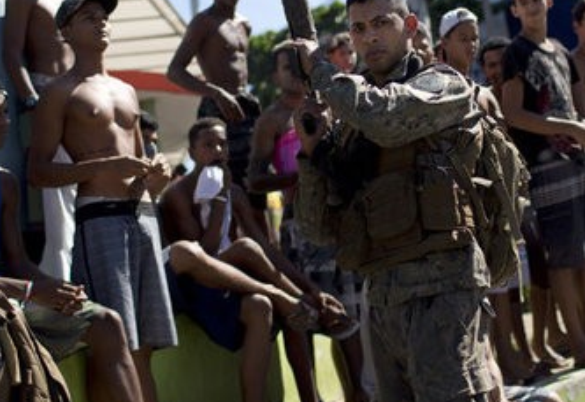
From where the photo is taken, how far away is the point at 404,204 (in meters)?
3.50

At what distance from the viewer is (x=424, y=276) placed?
350 centimetres

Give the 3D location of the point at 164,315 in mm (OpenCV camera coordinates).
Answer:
(-521, 463, 4453)

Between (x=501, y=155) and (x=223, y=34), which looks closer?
(x=501, y=155)

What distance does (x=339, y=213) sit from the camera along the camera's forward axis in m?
3.69

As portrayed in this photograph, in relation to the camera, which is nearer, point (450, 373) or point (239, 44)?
point (450, 373)

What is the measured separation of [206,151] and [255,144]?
1.62 ft

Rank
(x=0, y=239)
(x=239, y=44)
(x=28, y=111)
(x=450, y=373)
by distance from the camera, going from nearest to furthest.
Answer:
(x=450, y=373) → (x=0, y=239) → (x=28, y=111) → (x=239, y=44)

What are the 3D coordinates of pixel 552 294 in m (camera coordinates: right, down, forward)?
(1.48, 0.53, 6.18)

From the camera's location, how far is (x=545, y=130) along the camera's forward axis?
18.4 ft

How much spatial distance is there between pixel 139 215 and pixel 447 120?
1522 mm

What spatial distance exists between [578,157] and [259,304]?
6.58 feet

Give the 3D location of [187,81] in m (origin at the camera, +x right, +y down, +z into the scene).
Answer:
(-0.59, -0.67, 6.10)

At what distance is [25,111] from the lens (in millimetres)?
5438

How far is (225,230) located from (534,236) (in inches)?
73.3

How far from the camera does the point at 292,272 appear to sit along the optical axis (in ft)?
17.6

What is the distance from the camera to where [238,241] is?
5.14 m

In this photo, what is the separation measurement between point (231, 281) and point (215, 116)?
1.63 m

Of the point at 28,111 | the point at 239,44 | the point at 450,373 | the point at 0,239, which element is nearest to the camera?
the point at 450,373

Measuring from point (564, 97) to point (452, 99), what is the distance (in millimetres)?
2452

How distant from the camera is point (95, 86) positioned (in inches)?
178

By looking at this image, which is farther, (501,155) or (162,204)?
(162,204)

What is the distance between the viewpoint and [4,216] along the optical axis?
4308 millimetres
